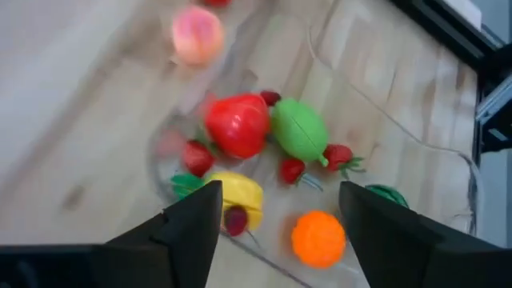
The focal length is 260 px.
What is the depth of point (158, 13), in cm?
27.2
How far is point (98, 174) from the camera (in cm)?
21.4
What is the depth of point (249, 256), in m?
0.243
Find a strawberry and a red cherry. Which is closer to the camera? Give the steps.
Strawberry: at (198, 159), depth ≈ 21.7 cm
Red cherry: at (235, 214), depth ≈ 19.7 cm
Compare the depths: 19.7 < 21.7
Answer: red cherry
